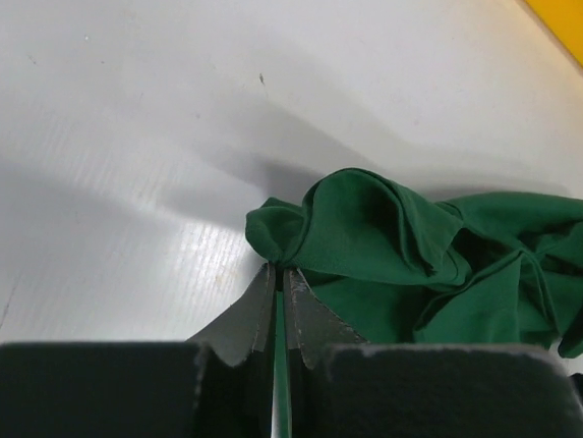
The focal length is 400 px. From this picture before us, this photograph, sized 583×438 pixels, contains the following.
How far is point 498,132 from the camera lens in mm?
360

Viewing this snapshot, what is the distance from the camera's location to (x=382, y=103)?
0.30 m

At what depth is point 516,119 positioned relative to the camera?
0.37 m

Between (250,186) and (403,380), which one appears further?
(250,186)

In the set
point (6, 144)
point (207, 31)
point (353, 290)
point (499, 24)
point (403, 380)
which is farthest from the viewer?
point (499, 24)

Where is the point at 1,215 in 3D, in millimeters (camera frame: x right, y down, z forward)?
(-149, -2, 199)

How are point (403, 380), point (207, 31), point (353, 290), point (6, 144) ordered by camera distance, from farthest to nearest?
point (353, 290)
point (207, 31)
point (6, 144)
point (403, 380)

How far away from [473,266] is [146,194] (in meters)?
0.24

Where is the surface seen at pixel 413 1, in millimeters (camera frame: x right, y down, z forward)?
(93, -166, 309)

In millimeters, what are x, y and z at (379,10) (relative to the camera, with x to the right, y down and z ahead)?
(64, -152, 295)

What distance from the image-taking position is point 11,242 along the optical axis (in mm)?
201

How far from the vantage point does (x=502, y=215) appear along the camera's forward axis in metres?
0.32

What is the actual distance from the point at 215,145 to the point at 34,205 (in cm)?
10.4

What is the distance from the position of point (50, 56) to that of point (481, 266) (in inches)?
12.24

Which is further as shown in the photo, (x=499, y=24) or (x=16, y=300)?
(x=499, y=24)

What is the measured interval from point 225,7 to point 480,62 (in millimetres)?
226

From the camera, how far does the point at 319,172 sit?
28.0 cm

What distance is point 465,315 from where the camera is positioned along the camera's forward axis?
0.29m

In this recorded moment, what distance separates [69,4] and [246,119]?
4.41 inches

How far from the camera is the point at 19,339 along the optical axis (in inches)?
8.06

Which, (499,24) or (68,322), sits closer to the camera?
(68,322)

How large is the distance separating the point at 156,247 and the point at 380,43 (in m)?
0.22

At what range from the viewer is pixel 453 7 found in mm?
328
